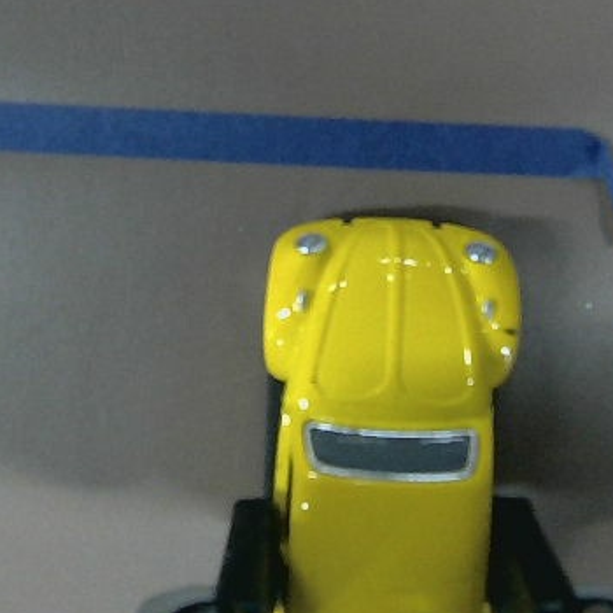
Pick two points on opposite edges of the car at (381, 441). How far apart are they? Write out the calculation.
Actual size ≈ 3.8 cm
Edges: (277, 441), (494, 441)
Size in pixels = 494 - 277 = 217 px
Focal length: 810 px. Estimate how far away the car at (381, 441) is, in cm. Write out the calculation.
Depth = focal length · actual size / size in pixels = 810 · 3.8 / 217 = 14.2 cm
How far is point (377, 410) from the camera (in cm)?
13.9
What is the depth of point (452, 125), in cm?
16.8
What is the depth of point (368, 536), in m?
0.137
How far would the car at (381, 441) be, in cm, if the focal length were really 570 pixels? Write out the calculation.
Depth = focal length · actual size / size in pixels = 570 · 3.8 / 217 = 10.0 cm
